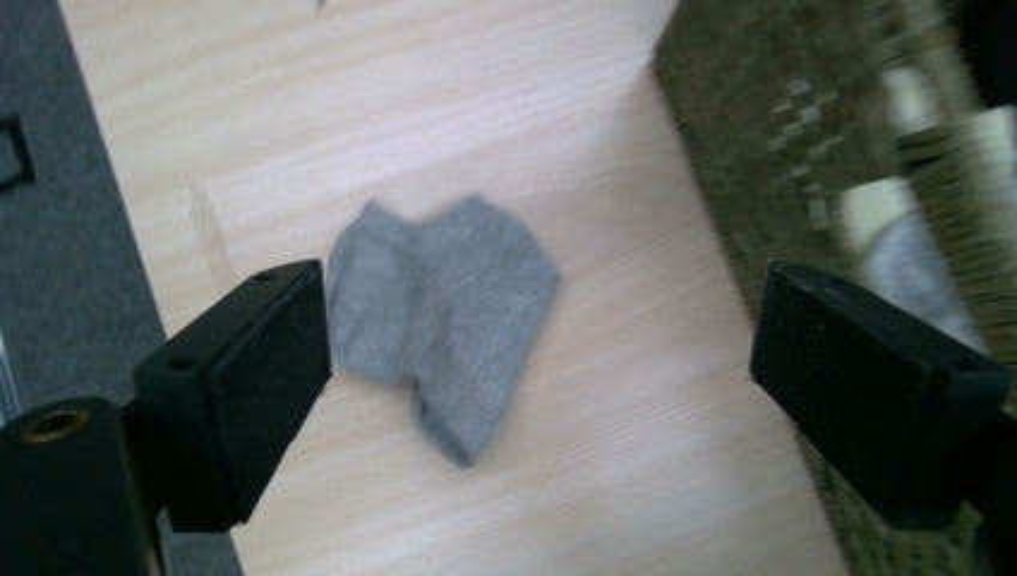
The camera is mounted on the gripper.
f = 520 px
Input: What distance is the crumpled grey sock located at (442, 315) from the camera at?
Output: about 21.1 cm
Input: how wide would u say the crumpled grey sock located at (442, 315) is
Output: about 9.2 cm
